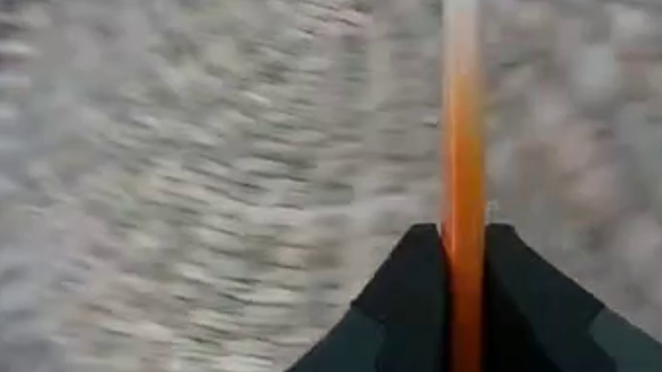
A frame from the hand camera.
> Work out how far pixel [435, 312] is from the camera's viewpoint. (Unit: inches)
The depth is 2.8in.
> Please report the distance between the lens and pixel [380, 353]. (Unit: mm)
It's about 62mm away.
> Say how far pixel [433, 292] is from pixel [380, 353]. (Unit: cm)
My estimate is 1.5cm.
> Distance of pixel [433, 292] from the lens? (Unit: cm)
Depth: 7.5cm.
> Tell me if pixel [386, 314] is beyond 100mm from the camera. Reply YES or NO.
NO
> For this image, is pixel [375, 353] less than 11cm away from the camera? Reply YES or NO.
YES
